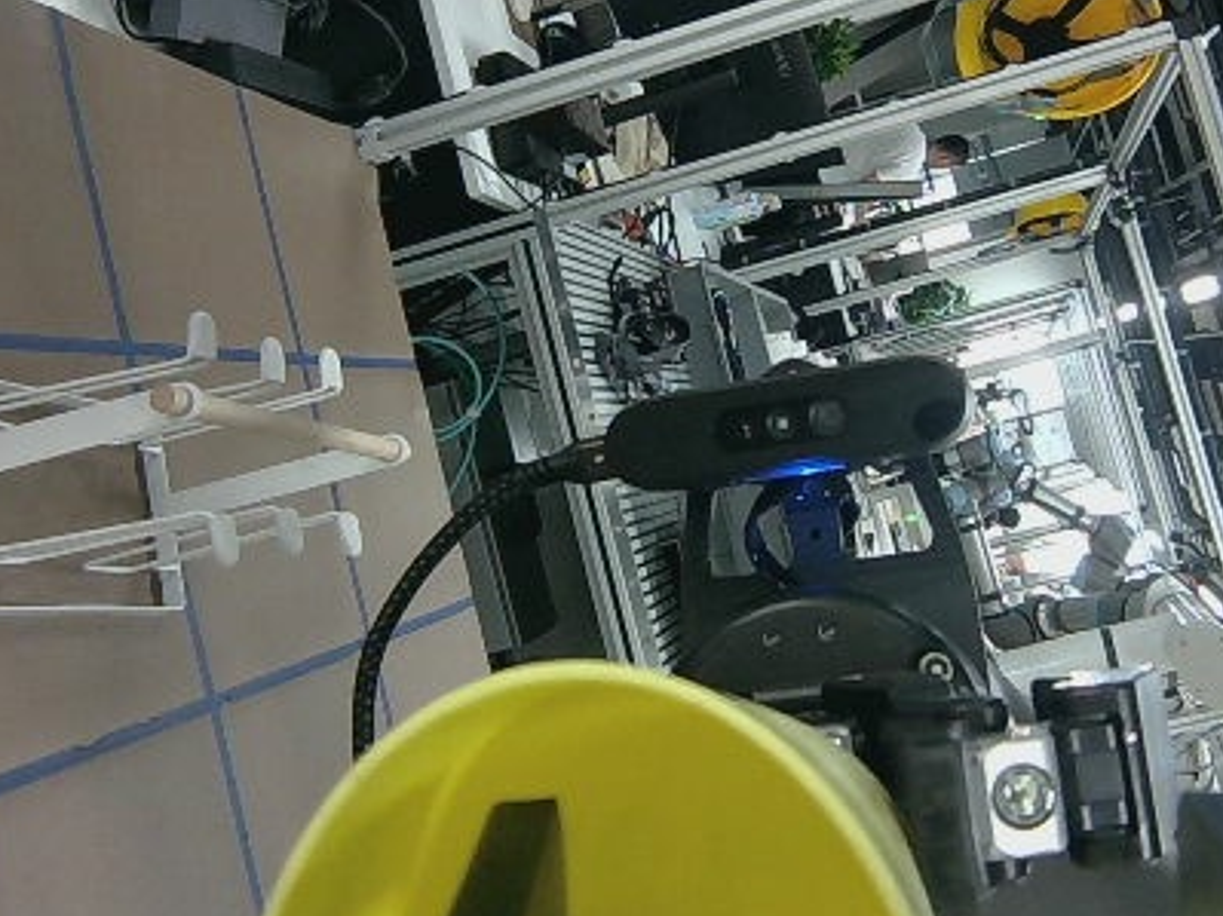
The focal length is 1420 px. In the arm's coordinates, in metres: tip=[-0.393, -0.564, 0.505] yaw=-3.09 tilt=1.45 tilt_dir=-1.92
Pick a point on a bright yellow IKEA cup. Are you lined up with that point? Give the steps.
Bright yellow IKEA cup: pixel (746, 908)
Going straight down, the gripper lands at: (869, 853)
Gap right in the picture ≈ 0.000 m
Gap up in the picture ≈ -0.004 m
Picture right, in the arm's axes = (cos(yaw), sin(yaw)) = (cos(-3.09), sin(-3.09)) = (-0.999, -0.052)
Picture up, in the arm's axes = (-sin(yaw), cos(yaw)) = (0.052, -0.999)
Move = gap right · picture right + gap up · picture up = 0.000 · (-0.999, -0.052) + (-0.004) · (0.052, -0.999) = (0.000, 0.004) m
Goal = tip + move = (-0.393, -0.564) + (0.000, 0.004) = (-0.393, -0.560) m
Length of the move = √(0.000² + 0.004²) = 0.004 m
Lined up (within 0.02 m)? 0.004 < 0.02, so yes
